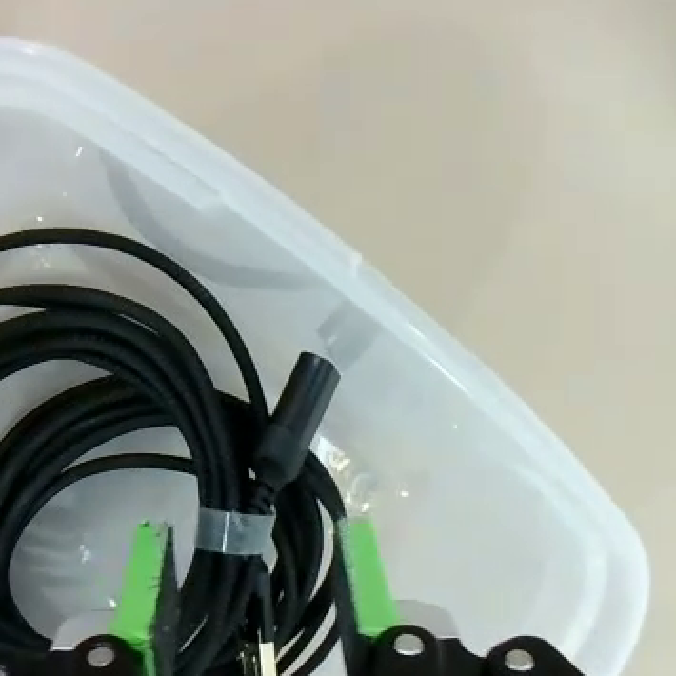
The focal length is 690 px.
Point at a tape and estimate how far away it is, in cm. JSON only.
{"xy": [235, 532], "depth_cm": 17.9}
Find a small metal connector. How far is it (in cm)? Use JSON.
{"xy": [263, 652], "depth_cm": 20.5}
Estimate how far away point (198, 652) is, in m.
0.18
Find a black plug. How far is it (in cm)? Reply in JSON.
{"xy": [298, 406], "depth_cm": 18.2}
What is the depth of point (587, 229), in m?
0.25
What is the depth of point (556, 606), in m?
0.29
